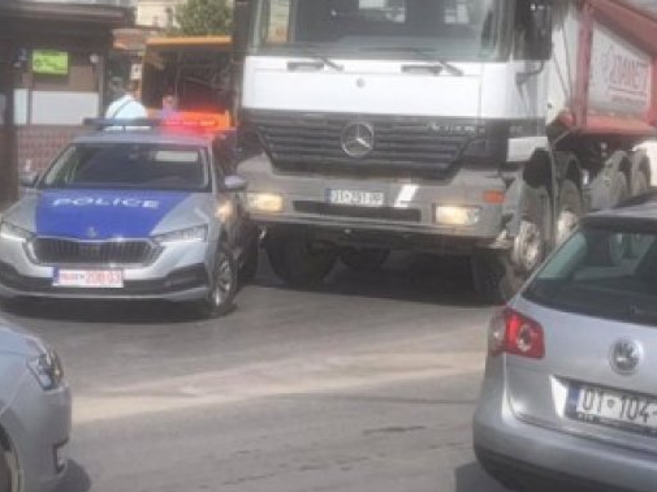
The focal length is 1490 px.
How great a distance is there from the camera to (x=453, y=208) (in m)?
12.7

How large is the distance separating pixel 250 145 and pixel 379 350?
2977mm

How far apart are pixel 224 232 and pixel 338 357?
1879 mm

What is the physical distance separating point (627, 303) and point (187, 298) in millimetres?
6305

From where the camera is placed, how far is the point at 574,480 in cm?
589

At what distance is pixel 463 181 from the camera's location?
42.0 feet

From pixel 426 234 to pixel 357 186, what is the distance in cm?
74

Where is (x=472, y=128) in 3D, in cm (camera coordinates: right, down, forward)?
(122, -100, 1259)

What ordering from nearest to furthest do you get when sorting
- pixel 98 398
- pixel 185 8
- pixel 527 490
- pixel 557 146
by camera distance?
pixel 527 490 < pixel 98 398 < pixel 557 146 < pixel 185 8

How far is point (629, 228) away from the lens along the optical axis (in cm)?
637

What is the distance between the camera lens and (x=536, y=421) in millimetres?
6097

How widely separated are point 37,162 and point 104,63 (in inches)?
87.1

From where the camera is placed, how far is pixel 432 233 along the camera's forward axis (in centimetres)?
1283

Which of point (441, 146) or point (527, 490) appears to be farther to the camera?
point (441, 146)

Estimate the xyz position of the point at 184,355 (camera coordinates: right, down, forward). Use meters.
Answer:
(-1.05, 0.80, 10.87)

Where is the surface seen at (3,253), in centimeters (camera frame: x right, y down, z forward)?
(-257, 6, 1174)

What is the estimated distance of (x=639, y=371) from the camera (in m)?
5.73

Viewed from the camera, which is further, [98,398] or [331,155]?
[331,155]

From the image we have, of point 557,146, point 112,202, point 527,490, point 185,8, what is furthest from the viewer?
point 185,8

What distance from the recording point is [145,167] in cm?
1298

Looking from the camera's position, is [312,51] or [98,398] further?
[312,51]

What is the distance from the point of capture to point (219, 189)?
502 inches

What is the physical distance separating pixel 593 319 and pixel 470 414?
3232 mm
